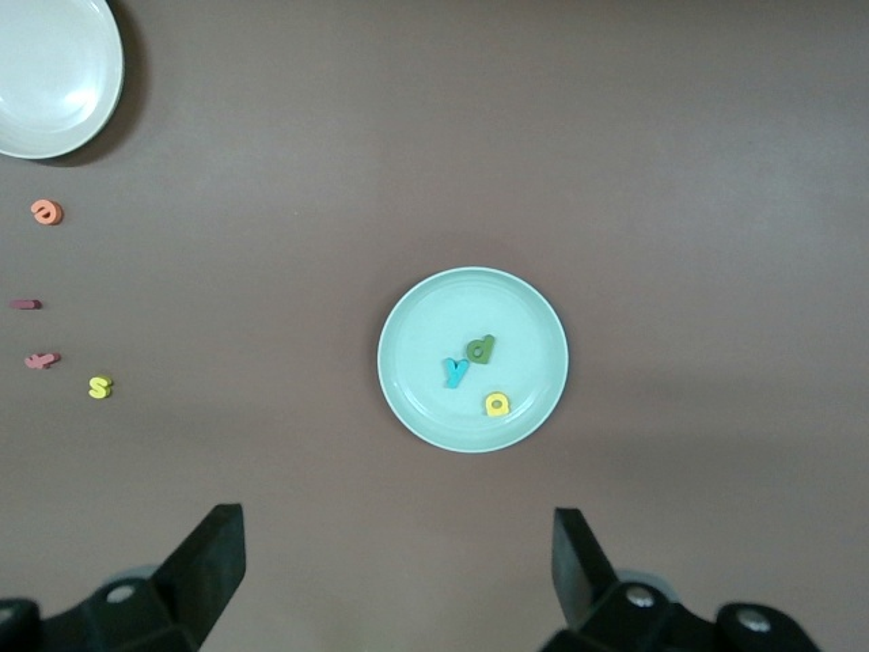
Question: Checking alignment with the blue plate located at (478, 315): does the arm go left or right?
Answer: right

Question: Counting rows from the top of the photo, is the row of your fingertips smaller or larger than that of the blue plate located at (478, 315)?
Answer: larger

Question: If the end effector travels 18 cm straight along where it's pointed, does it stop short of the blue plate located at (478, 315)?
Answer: yes

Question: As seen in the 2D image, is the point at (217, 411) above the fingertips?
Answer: yes

